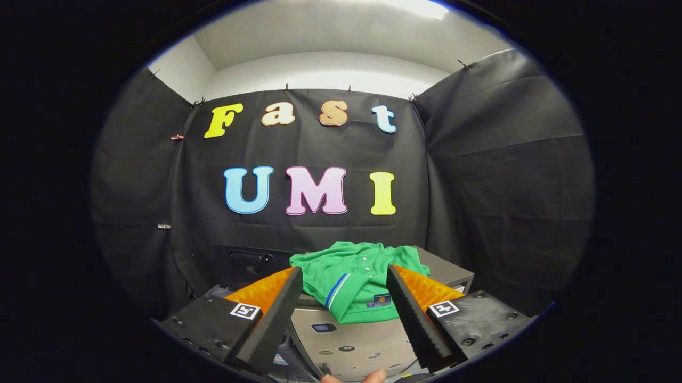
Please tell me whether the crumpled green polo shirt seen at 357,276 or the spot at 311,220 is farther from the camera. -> spot at 311,220
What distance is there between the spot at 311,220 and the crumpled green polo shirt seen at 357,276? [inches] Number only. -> 28.5
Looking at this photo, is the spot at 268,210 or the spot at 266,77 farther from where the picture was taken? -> spot at 266,77
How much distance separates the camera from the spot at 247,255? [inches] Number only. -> 21.4
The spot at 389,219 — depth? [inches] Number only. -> 42.4
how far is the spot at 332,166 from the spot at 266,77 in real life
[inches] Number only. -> 48.2
